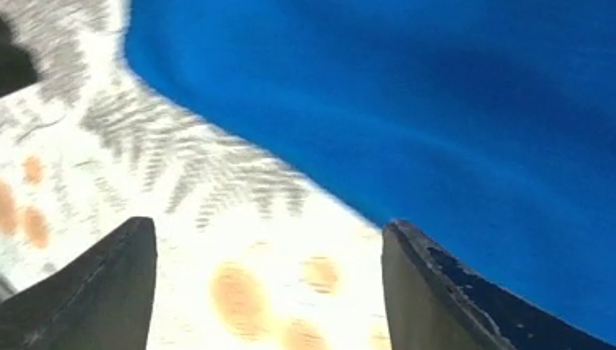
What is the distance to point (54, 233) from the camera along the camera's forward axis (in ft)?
1.408

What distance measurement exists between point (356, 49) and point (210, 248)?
0.130 metres

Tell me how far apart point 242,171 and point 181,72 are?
55 mm

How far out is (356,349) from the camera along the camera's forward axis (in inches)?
11.85

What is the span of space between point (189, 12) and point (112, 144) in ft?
0.318

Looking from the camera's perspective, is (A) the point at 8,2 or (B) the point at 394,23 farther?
(A) the point at 8,2

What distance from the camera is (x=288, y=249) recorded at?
1.025 feet

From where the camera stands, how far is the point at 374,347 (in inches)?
11.61

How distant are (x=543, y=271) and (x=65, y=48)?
275mm

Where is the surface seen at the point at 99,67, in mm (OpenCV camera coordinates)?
(-110, -57, 366)

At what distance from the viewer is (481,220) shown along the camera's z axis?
0.830 ft

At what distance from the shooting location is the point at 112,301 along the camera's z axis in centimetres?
10.8

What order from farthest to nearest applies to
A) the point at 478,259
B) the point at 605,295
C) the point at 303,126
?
1. the point at 303,126
2. the point at 478,259
3. the point at 605,295

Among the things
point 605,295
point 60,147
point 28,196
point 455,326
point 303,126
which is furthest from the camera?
point 28,196

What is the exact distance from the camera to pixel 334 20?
273 millimetres

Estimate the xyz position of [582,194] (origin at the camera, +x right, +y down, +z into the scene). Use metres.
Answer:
(0.087, 0.006, 0.229)

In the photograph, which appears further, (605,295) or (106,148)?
(106,148)

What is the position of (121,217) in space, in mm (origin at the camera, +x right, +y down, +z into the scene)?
(-103, 23, 382)

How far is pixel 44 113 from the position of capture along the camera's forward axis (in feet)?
1.336

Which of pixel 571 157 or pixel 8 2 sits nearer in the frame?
pixel 571 157

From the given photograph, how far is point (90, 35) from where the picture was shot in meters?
0.365

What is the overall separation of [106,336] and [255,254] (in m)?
0.221

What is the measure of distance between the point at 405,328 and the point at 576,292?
13.0 cm
